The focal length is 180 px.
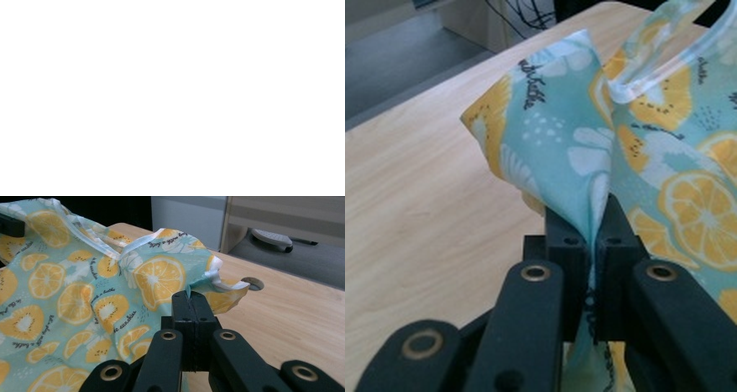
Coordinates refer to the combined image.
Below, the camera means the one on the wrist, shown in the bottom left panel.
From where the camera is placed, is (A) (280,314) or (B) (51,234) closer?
(B) (51,234)

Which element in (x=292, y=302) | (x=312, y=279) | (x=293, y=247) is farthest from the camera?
(x=293, y=247)

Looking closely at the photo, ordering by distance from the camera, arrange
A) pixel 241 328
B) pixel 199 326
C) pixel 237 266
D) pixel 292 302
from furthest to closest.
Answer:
pixel 237 266, pixel 292 302, pixel 241 328, pixel 199 326

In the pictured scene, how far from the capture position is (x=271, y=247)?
5.628 ft

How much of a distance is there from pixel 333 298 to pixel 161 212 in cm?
148.5

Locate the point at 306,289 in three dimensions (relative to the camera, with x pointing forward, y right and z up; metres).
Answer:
(0.381, 0.279, 0.009)

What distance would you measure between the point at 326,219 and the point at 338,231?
0.10m

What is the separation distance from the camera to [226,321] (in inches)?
12.75

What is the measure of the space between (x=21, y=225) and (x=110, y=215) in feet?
4.38

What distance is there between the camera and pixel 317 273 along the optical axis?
1.39 meters

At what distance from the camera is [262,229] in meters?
1.30

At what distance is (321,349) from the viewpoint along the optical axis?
0.907 feet

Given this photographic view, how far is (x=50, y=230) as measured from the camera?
227mm

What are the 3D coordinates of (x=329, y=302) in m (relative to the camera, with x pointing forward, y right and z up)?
(0.353, 0.304, -0.016)

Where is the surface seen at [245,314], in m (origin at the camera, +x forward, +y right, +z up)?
(0.333, 0.133, -0.038)

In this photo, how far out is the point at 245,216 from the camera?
4.278 ft

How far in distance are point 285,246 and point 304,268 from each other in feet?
1.16

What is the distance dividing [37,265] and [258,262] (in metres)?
1.59

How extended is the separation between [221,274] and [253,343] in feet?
0.63

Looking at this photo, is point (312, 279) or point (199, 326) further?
point (312, 279)

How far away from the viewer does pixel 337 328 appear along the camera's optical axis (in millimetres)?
305

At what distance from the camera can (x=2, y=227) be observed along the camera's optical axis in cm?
21.2

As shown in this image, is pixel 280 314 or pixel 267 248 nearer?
pixel 280 314
